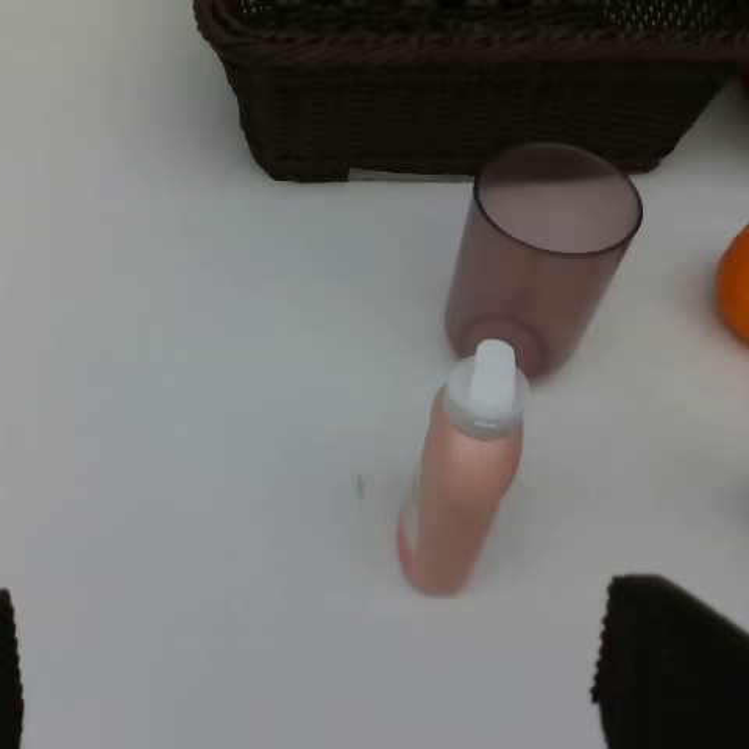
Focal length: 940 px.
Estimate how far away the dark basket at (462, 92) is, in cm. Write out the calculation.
Actual span ~ 24.8 cm
Edge pixels: (233, 91), (718, 91)
Span in pixels = 718 - 233 = 485 px
Distance from the camera = focal length * actual span / span in pixels = 940 * 24.8 / 485 = 48.1 cm
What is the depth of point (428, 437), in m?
0.346
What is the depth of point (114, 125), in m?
0.564
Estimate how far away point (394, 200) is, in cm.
53.8
